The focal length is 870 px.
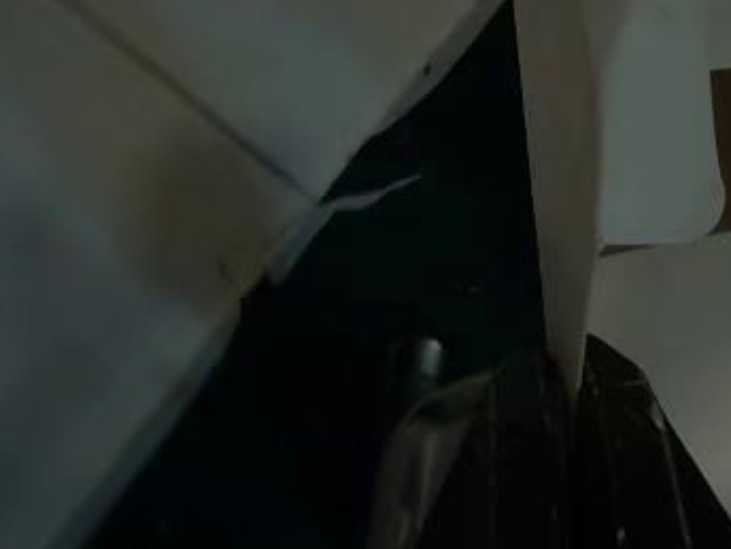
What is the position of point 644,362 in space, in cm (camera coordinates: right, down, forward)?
(3.6, 1.2, 11.1)

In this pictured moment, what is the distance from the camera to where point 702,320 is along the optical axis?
0.112 m

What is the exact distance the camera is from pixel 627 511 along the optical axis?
0.071 m

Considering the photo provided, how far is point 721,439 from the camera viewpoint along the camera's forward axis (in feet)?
0.348

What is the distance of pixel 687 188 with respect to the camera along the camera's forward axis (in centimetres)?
11.2

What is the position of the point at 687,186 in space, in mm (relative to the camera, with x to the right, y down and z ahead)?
(43, -12, 112)

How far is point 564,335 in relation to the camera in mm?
98

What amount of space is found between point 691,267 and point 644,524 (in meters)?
0.052

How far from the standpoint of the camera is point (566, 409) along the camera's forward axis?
8.8 cm

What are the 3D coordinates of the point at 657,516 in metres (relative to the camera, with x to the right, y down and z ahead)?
(0.024, 0.020, 0.070)

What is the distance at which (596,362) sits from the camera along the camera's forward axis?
0.090 metres

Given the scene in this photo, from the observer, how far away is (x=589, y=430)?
0.081 metres

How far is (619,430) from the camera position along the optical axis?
3.11 inches
